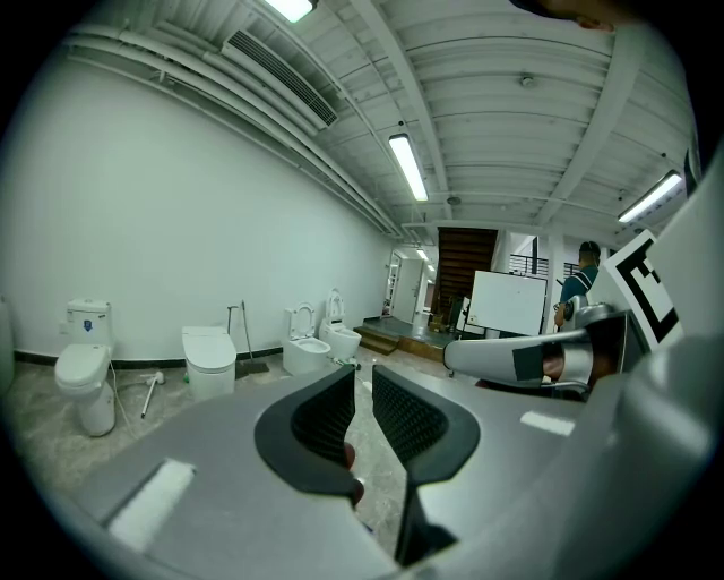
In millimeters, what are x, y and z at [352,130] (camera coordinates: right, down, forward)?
(-136, -1876, 1636)

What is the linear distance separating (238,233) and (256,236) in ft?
0.611

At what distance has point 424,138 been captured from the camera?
154.6cm

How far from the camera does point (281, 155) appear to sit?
1386 millimetres

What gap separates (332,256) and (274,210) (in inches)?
41.53

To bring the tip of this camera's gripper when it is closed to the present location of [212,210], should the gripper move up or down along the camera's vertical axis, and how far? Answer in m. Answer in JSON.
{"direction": "up", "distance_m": 0.702}

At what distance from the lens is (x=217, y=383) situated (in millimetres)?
795

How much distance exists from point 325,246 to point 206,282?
1.514 m

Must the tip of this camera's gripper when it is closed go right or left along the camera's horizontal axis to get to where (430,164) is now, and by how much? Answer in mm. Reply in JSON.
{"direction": "right", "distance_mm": 899}

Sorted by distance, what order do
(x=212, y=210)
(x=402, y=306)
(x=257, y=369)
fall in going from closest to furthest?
(x=212, y=210) < (x=257, y=369) < (x=402, y=306)

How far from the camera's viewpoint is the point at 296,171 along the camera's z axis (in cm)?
171.9

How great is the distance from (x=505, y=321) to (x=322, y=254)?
2.935m

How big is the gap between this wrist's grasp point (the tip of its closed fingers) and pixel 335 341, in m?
2.207

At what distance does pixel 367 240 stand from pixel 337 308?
57.62 inches

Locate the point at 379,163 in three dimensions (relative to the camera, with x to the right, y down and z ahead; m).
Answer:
(0.232, -1.795, 2.181)

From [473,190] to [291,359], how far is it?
11.445ft

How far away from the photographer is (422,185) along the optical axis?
1922 mm

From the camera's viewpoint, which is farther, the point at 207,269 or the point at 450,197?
the point at 450,197

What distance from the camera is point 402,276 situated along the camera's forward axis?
4461 millimetres

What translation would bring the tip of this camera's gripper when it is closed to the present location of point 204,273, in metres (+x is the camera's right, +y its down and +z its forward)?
(-1.375, -0.162, 1.038)

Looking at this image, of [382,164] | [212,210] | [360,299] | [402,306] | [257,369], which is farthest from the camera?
[402,306]

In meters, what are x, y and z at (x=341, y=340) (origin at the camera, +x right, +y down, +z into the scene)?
(-0.294, 0.708, 2.155)

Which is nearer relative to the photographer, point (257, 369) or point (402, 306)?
point (257, 369)

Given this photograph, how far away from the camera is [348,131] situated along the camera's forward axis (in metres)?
1.653

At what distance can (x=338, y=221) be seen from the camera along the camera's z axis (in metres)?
2.482

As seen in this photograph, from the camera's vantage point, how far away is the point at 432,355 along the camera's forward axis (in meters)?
2.613

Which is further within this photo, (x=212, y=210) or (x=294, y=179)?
(x=294, y=179)
